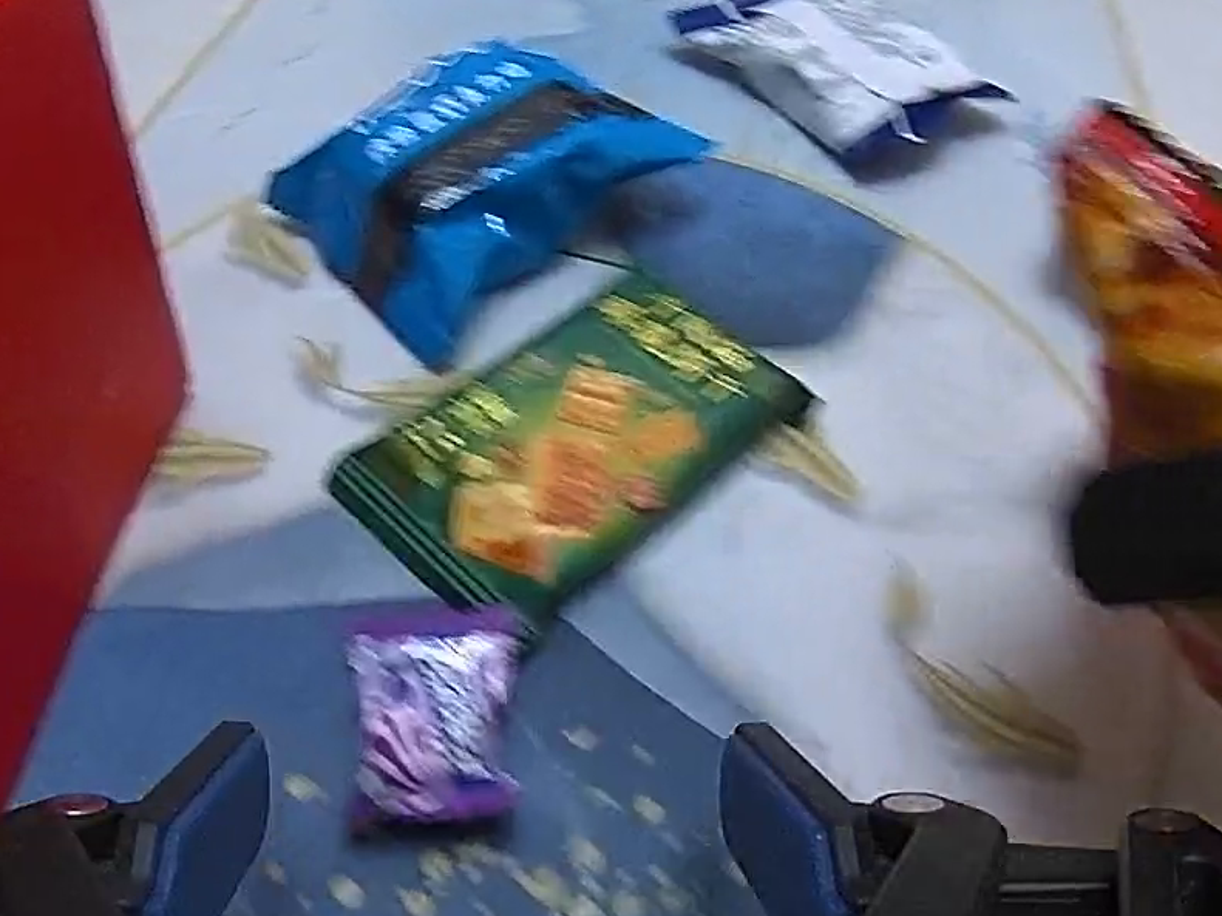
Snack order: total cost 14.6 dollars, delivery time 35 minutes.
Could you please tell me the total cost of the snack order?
The total cost of the snack order is 14.6 dollars.

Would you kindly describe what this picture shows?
A slightly blurry view from above a gripper shows several colourful packets lying on a blue and white patterned surface, with a plain red object at the left edge.

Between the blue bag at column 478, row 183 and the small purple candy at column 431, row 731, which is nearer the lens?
The small purple candy.

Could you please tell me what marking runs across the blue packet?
A dark brown band runs across the blue packet.

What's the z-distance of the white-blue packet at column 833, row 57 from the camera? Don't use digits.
Thirty centimetres.

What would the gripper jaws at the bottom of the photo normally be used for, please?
They are normally used for grasping and holding objects.

